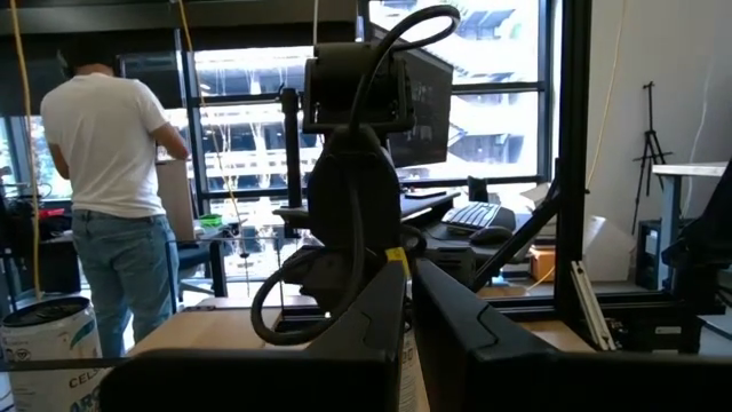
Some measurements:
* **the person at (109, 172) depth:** 1.409m
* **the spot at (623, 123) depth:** 2.936m
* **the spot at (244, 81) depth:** 3.035m
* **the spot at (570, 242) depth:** 0.642m
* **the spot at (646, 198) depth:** 3.018m
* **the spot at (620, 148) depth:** 2.968m
